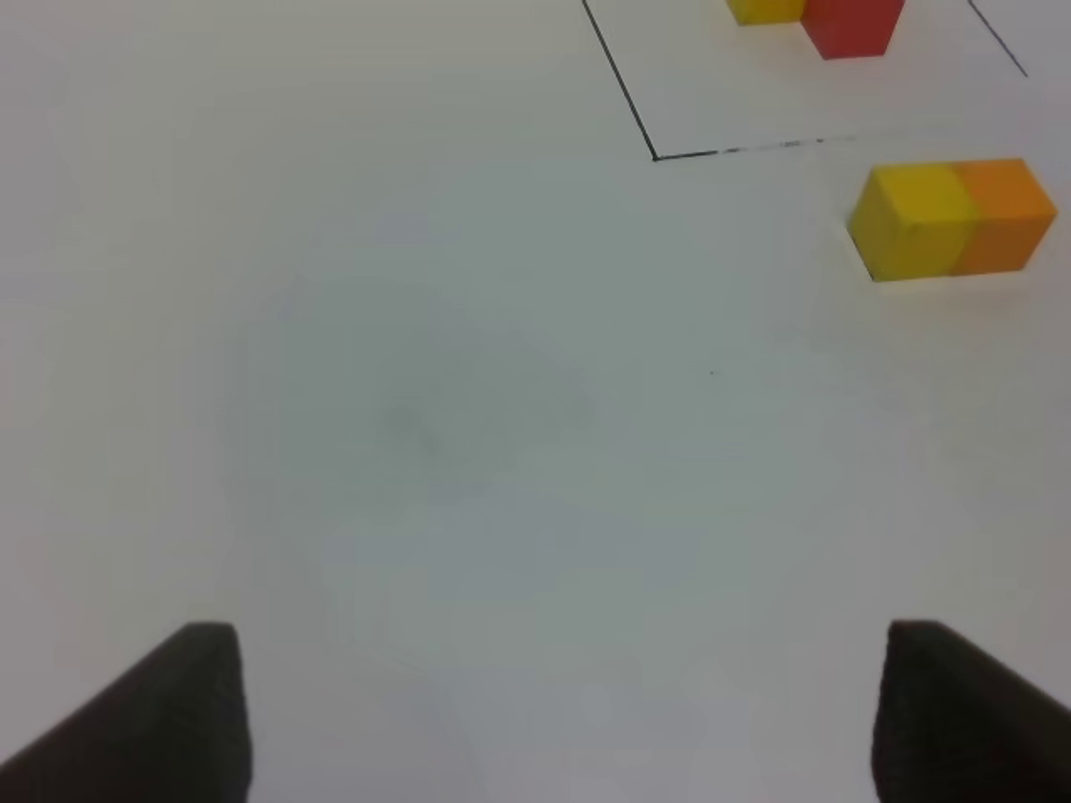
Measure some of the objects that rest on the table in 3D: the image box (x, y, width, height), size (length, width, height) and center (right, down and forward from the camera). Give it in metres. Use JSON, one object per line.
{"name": "yellow block", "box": [848, 164, 133, 117], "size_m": [0.042, 0.041, 0.036], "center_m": [0.176, -0.082, 0.482]}

